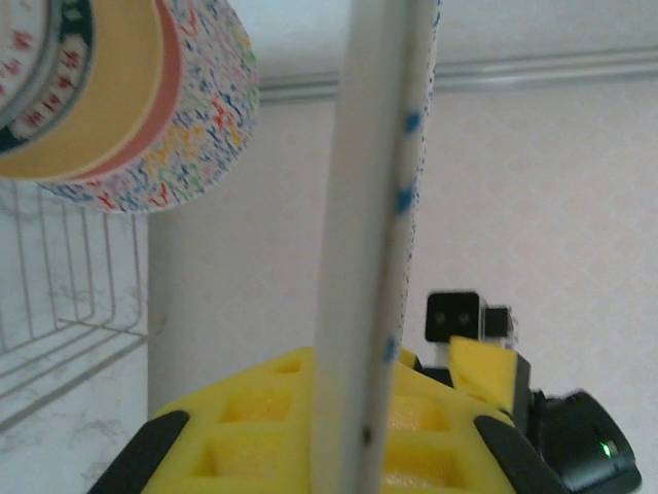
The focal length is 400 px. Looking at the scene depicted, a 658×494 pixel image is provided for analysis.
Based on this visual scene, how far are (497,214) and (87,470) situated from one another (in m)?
0.67

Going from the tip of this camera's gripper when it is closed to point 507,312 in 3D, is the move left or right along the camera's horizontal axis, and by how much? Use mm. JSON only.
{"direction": "right", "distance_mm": 131}

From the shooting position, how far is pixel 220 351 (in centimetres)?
68.2

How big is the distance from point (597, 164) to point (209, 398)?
735 millimetres

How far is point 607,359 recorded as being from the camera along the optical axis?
61.4 cm

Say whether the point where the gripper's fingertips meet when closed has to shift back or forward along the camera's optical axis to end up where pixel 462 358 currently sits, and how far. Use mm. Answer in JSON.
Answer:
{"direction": "forward", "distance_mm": 103}

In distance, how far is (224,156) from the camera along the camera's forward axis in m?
0.42

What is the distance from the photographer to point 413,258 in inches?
25.85

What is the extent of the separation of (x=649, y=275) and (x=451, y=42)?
0.46 metres

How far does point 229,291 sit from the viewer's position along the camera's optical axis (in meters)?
0.69

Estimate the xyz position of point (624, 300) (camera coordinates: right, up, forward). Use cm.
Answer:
(45.9, -8.5, 61.6)

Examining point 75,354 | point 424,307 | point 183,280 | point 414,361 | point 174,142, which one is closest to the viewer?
point 414,361

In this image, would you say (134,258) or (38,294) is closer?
(38,294)

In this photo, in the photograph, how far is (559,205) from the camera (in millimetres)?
634

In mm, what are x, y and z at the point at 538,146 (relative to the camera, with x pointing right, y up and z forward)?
(339, 159, 643)

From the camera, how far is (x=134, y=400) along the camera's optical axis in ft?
1.94

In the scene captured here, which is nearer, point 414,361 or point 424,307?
point 414,361

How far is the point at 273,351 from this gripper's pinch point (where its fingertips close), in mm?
603

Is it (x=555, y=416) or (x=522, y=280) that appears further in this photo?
(x=522, y=280)

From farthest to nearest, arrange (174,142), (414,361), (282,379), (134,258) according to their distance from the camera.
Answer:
(134,258)
(174,142)
(414,361)
(282,379)

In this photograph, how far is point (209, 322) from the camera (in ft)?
2.25

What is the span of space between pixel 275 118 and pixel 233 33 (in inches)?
11.38

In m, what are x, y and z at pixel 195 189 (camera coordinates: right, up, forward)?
(-0.134, 0.056, 0.409)

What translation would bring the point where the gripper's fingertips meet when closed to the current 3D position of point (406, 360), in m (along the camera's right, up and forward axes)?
(0.052, -0.047, 0.172)

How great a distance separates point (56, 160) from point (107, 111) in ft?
0.17

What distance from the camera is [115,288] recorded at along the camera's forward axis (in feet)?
1.82

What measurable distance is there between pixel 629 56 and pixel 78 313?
0.85 m
